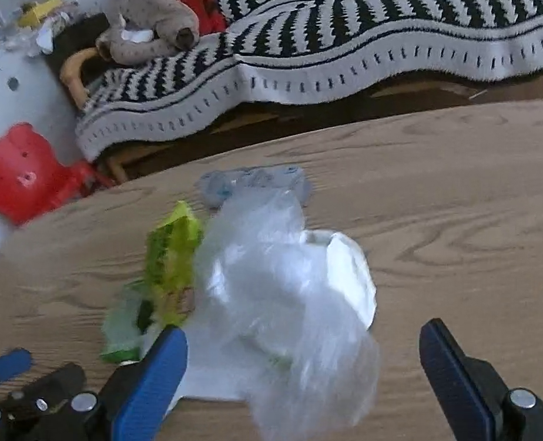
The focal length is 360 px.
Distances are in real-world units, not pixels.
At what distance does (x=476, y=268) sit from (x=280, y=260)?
146 millimetres

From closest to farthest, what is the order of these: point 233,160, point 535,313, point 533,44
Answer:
point 535,313, point 233,160, point 533,44

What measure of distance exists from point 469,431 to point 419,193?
240 mm

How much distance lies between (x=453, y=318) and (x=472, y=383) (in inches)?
5.32

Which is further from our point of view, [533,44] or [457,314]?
[533,44]

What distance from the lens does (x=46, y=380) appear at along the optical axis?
0.508 ft

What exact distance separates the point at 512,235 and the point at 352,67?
0.655m

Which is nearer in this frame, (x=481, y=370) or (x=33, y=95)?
(x=481, y=370)

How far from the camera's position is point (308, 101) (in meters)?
0.825

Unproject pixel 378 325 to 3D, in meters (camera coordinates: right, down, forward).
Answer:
(0.066, 0.065, 0.210)

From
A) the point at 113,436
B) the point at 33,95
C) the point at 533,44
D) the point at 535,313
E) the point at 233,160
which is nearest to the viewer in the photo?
the point at 113,436

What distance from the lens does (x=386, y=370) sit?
186mm

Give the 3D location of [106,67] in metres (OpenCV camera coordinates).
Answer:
(-0.604, -0.552, 1.120)

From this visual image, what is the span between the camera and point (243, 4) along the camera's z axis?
114.4cm

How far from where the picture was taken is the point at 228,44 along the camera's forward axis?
84.4cm

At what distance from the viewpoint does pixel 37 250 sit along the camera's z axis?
0.469 meters

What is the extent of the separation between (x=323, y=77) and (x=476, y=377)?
0.807m

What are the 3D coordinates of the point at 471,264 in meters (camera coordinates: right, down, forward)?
(0.134, 0.029, 0.215)

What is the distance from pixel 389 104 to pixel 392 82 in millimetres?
55

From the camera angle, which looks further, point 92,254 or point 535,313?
point 92,254

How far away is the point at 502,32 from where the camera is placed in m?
0.616

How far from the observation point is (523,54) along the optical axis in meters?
0.624

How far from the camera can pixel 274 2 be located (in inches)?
43.88
